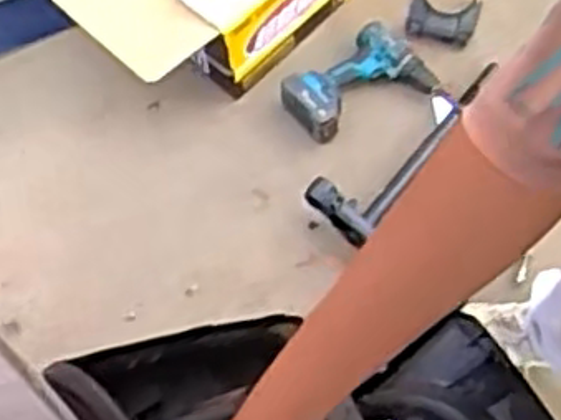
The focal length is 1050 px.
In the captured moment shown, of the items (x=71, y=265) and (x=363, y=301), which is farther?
(x=71, y=265)

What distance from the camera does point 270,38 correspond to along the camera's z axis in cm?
172.9

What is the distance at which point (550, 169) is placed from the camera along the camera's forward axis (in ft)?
1.783

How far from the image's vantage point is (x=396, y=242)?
564 mm

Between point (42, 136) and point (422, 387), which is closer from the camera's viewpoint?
point (422, 387)

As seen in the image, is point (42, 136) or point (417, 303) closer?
point (417, 303)

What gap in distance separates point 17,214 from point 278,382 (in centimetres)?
132.2

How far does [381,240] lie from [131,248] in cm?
125.5

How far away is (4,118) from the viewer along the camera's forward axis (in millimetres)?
1835

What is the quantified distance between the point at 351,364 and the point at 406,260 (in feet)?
0.205

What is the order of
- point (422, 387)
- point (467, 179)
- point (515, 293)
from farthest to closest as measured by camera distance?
point (515, 293), point (422, 387), point (467, 179)

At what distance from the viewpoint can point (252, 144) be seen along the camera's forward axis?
1784mm

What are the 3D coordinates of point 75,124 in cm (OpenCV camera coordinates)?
(-35.6, -14.8, 182.4)

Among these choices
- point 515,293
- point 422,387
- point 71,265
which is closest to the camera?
point 422,387

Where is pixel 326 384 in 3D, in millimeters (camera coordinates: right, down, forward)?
(25, 92, 562)

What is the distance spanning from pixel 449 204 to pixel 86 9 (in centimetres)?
123.3

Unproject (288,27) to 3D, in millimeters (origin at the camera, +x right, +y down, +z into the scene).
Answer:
(14, -306, 1753)

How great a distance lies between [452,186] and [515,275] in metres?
1.084

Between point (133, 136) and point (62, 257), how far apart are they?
23.8 cm

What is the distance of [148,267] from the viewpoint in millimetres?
1770

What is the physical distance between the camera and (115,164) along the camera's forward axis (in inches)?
71.32

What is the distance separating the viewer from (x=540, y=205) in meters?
0.555

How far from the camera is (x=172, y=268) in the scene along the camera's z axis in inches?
69.41
